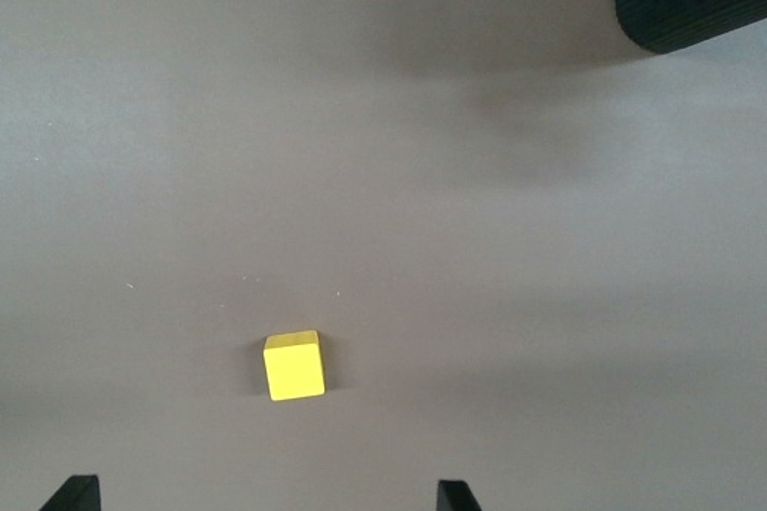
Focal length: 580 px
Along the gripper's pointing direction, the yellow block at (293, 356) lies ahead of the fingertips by 34.4 centimetres.
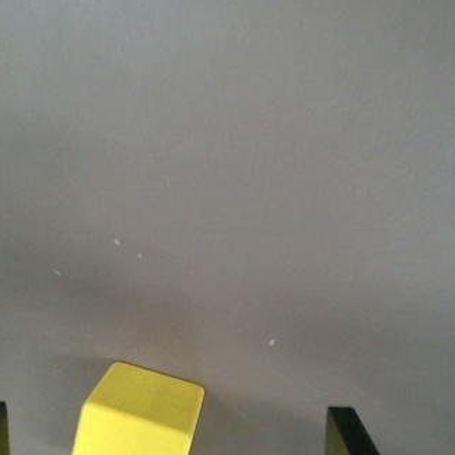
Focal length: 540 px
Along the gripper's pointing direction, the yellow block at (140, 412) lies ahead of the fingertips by 6.9 centimetres.
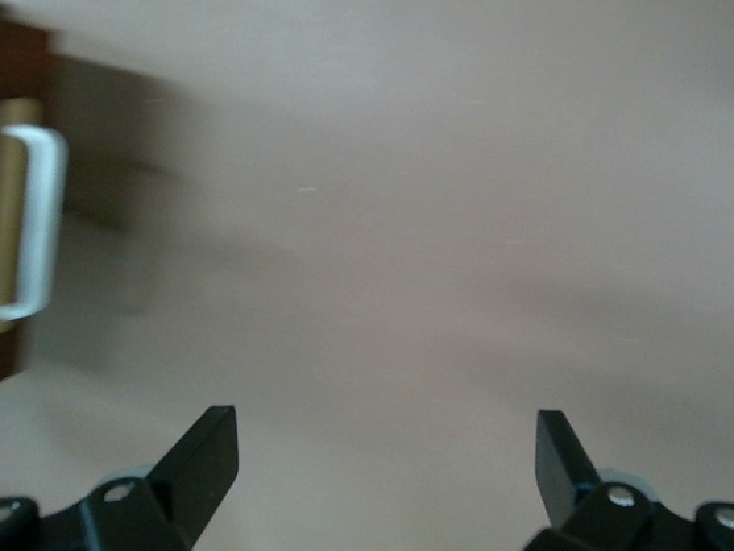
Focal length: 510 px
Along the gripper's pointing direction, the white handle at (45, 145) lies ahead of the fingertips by 26.2 centimetres.
